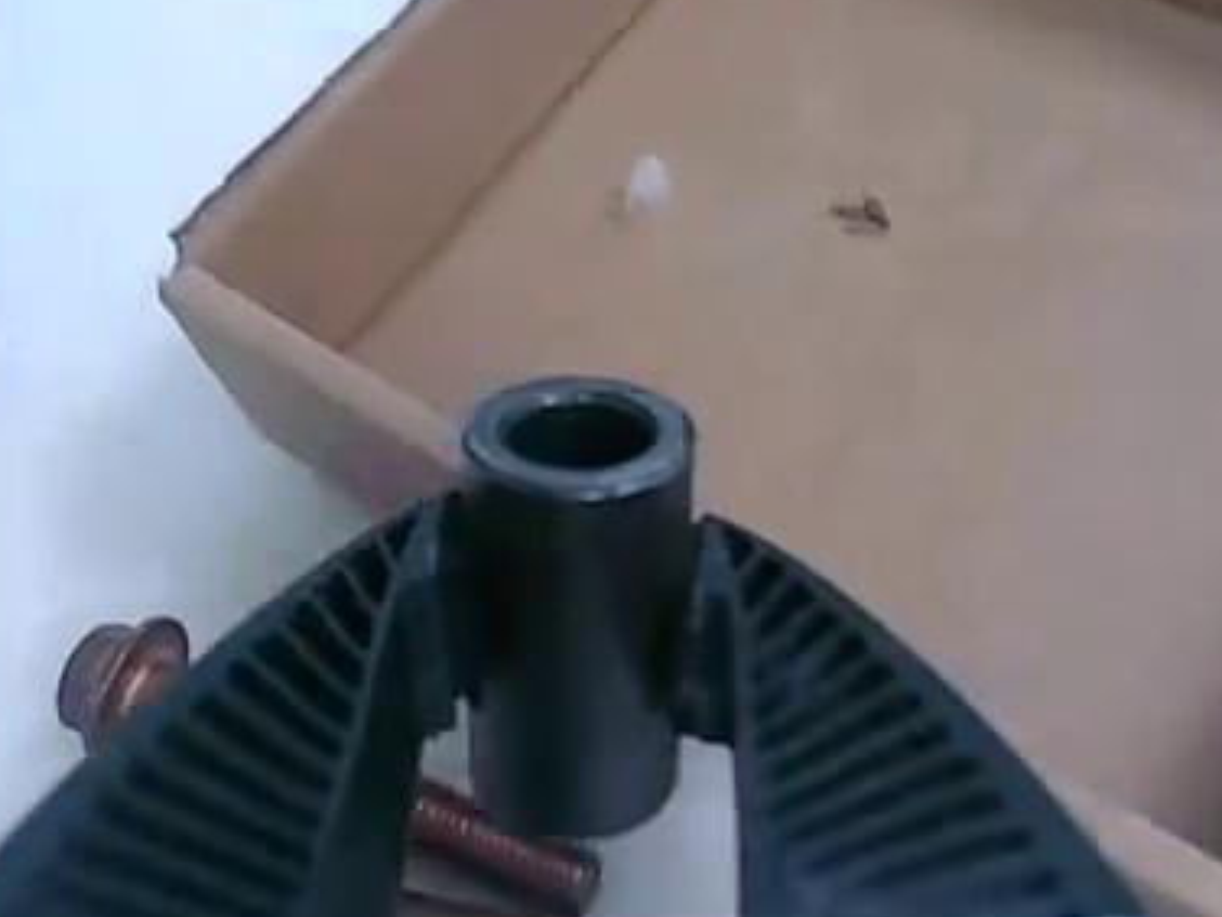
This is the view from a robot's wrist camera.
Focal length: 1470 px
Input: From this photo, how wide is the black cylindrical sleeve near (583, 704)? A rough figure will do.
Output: About 2 cm.
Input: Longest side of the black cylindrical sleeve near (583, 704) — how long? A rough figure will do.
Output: About 4 cm.
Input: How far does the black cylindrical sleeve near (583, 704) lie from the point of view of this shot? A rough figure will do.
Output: About 12 cm.
